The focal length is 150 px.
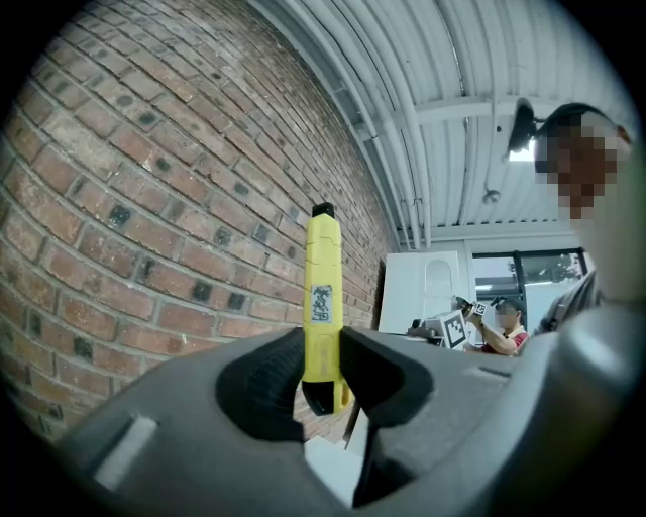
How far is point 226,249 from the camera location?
0.969 feet

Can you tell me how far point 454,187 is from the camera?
4.614 ft

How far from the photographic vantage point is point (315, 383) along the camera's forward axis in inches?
3.79

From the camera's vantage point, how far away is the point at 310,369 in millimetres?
98

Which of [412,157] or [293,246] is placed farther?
[412,157]

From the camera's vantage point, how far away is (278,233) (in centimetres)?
41.1

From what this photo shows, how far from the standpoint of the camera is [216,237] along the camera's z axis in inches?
10.92

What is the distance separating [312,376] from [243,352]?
0.192 feet

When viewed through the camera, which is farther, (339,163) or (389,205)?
(389,205)

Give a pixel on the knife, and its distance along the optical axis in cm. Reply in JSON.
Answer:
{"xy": [321, 294], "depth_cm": 11.2}

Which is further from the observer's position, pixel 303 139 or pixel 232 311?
pixel 303 139

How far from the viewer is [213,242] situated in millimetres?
272

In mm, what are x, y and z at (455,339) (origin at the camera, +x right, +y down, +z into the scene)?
(237, 148, 201)

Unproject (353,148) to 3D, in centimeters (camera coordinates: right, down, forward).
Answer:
(21.1, -74.6, 91.0)

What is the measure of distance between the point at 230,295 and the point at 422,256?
1235mm

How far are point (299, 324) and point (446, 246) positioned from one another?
2.601 m

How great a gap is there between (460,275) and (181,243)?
2.764 m

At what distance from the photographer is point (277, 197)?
16.00 inches
